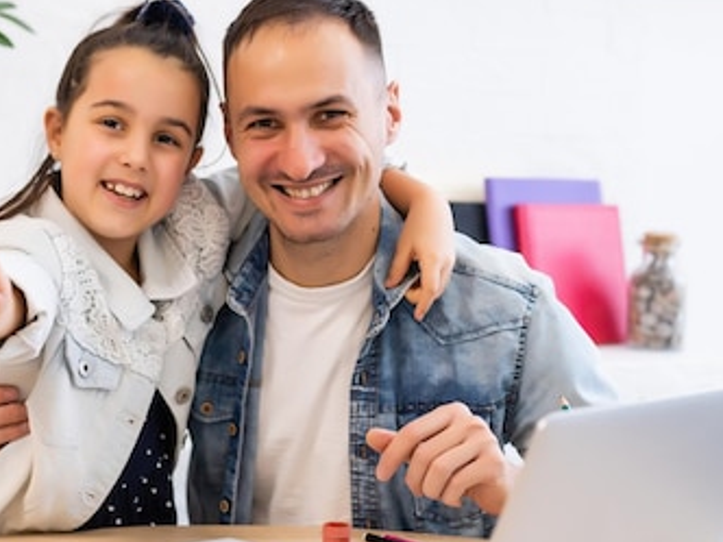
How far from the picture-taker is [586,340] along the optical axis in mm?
2027

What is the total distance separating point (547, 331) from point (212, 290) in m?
0.39

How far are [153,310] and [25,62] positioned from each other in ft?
3.98

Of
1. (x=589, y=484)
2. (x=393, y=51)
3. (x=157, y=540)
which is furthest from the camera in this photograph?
(x=393, y=51)

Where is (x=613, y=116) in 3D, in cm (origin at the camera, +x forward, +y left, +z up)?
(348, -52, 32)

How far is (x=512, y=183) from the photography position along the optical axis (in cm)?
327

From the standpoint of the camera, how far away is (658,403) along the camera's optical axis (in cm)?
119

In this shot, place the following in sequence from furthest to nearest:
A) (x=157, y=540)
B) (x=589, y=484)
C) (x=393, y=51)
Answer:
(x=393, y=51), (x=157, y=540), (x=589, y=484)

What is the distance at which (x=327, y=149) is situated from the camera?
6.21 feet

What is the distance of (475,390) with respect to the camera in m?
1.93

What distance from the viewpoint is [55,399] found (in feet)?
5.72

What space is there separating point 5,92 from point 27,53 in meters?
0.08

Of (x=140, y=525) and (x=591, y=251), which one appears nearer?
(x=140, y=525)

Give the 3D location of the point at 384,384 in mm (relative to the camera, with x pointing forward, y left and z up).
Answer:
(1916, -26, -128)

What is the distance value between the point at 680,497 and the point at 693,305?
238 cm

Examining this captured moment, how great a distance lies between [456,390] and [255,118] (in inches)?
15.0

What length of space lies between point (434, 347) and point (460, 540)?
28cm

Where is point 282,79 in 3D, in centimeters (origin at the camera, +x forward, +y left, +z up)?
(188, 9, 21)

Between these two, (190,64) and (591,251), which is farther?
(591,251)

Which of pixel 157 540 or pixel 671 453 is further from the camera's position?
pixel 157 540

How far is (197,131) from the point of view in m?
1.95

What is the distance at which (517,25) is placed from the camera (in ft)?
11.0

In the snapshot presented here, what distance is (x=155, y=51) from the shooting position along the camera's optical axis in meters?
1.91
